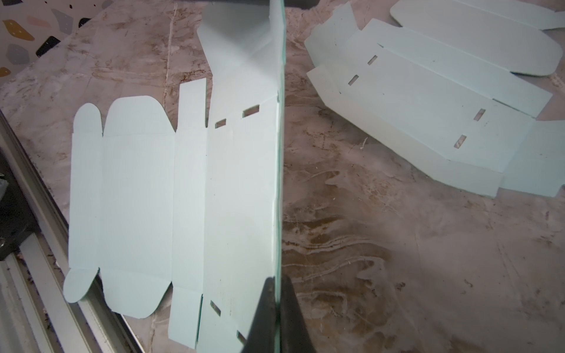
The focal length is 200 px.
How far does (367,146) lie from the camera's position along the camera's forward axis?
23.8 centimetres

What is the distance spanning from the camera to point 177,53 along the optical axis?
1.147ft

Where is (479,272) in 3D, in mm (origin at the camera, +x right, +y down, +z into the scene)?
(183, 83, 179)

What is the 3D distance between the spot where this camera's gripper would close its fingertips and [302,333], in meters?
0.033

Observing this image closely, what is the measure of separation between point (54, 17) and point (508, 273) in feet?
2.800

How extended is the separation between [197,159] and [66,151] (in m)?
0.264

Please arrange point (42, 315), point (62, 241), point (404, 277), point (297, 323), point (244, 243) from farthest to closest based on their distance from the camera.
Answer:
point (62, 241) → point (42, 315) → point (404, 277) → point (244, 243) → point (297, 323)

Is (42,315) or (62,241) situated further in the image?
(62,241)

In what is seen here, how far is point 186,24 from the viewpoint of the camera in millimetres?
378

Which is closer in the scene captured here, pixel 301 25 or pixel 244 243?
pixel 244 243

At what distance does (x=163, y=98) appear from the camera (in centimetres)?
31.4

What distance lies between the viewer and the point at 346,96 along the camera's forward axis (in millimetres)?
267

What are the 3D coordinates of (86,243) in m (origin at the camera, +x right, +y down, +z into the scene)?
(-0.225, 0.076, 0.233)

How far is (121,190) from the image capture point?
0.761ft

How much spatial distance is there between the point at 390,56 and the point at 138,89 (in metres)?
0.395

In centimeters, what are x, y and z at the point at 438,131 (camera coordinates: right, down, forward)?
(18.8, -4.8, 23.2)

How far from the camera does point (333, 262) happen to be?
0.198m

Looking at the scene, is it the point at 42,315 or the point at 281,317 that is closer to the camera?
the point at 281,317

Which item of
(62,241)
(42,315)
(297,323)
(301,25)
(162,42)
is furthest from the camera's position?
(162,42)

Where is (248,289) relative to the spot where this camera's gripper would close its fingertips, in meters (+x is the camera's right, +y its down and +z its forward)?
(-0.015, 0.010, 0.017)

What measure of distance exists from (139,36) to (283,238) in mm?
452

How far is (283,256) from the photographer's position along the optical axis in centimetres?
20.7

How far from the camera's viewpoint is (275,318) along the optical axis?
0.071 metres

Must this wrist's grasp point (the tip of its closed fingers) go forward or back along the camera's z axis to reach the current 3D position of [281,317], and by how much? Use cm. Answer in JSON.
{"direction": "back", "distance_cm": 2.4}

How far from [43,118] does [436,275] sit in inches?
23.33

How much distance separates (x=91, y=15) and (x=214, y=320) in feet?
2.281

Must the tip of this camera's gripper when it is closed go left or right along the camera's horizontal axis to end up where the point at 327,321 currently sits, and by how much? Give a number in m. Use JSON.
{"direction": "right", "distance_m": 0.046}
